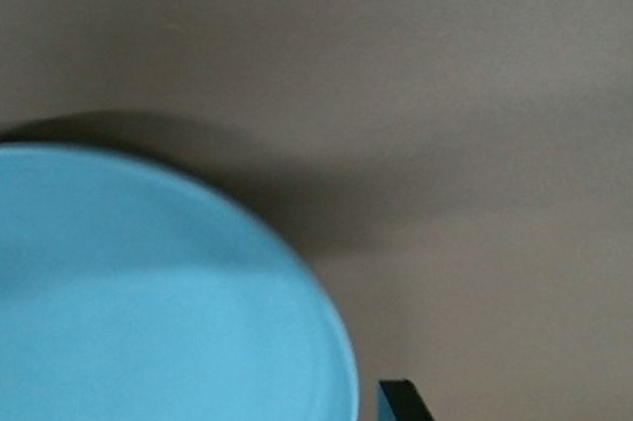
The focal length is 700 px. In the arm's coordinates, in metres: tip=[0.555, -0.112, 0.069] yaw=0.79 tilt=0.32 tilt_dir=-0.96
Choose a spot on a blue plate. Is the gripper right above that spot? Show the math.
Blue plate: pixel (151, 359)
Spot straight below the gripper: (197, 233)
Gap right in the picture ≈ -0.018 m
Gap up in the picture ≈ -0.054 m
Picture right, in the arm's axes = (cos(yaw), sin(yaw)) = (cos(0.79), sin(0.79)) = (0.704, 0.710)
Picture up, in the arm's axes = (-sin(yaw), cos(yaw)) = (-0.710, 0.704)
Move = gap right × picture right + gap up × picture up = -0.018 × (0.704, 0.710) + (-0.054) × (-0.710, 0.704) = (0.026, -0.051) m
Goal = tip + move = (0.555, -0.112) + (0.026, -0.051) = (0.581, -0.163) m
Length of the move = √(0.026² + (-0.051)²) = 0.057 m
Lined up (within 0.02 m)? 0.057 ≥ 0.02, so no
